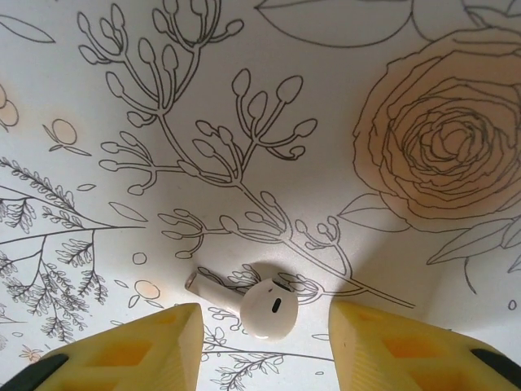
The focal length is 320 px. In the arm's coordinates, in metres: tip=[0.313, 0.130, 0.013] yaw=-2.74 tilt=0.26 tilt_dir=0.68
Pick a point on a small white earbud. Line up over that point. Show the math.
Small white earbud: at (266, 309)
Going straight down, the gripper lands at: (266, 316)
Error right in the image: about 0.002 m
Error up in the image: about 0.009 m
Image right, in the arm's axes = (cos(yaw), sin(yaw)) = (cos(-2.74), sin(-2.74)) = (-0.920, -0.391)
Image up, in the arm's axes = (-sin(yaw), cos(yaw)) = (0.391, -0.920)
Move = error right * image right + error up * image up = 0.002 * (-0.920, -0.391) + 0.009 * (0.391, -0.920) = (0.002, -0.009) m
New position = tip + move = (0.313, 0.130) + (0.002, -0.009) = (0.315, 0.121) m
Length of the move = sqrt(0.002^2 + (-0.009)^2) = 0.009 m
Already lined up (within 0.02 m)? 0.009 < 0.02, so yes
